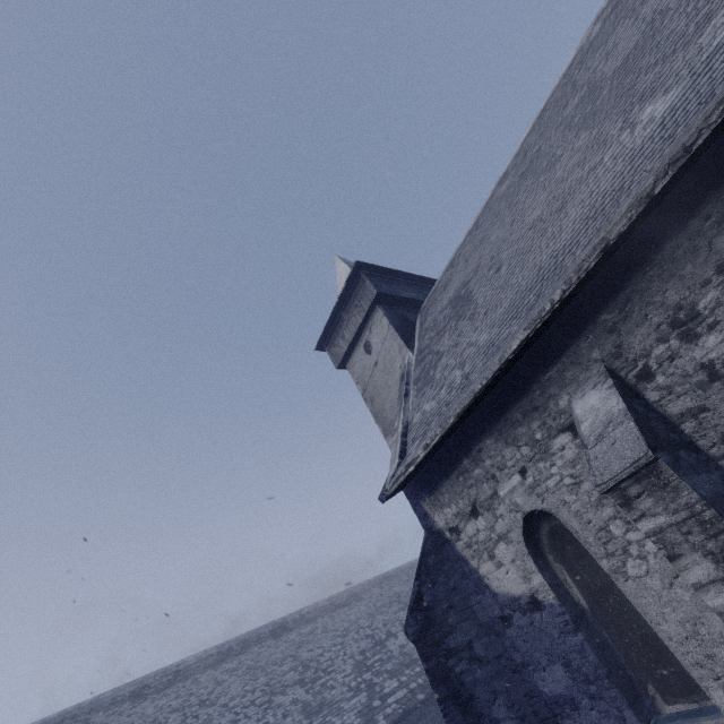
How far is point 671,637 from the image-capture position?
4.25 metres

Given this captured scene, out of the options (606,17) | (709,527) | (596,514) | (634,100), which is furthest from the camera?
(606,17)

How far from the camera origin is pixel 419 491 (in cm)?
769

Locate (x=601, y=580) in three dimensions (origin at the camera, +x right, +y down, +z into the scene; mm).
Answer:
(3405, 3116, 5152)

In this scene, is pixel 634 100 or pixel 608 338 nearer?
pixel 608 338

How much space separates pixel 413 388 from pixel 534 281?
4.72 metres

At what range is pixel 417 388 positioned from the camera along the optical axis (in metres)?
9.65

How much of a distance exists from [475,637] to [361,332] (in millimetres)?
9895

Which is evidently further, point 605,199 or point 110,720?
point 110,720

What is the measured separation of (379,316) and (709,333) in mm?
9619

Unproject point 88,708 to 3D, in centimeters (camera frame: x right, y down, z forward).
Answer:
(-1207, 1532, 1600)

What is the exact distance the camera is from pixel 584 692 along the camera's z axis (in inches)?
198

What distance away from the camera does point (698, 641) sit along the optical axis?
406 cm

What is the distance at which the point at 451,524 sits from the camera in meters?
6.96

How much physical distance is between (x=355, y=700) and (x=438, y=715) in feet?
12.0

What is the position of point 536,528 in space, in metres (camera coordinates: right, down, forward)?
(2.86, 2.73, 5.92)

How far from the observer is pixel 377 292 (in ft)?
42.3

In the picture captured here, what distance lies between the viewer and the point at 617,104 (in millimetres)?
6012

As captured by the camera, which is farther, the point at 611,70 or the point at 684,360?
the point at 611,70

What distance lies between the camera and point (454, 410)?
20.0 ft

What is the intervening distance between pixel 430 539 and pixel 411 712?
14064 mm

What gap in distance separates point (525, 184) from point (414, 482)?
7.35 m

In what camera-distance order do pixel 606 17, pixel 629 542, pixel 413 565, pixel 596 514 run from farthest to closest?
pixel 413 565 → pixel 606 17 → pixel 596 514 → pixel 629 542
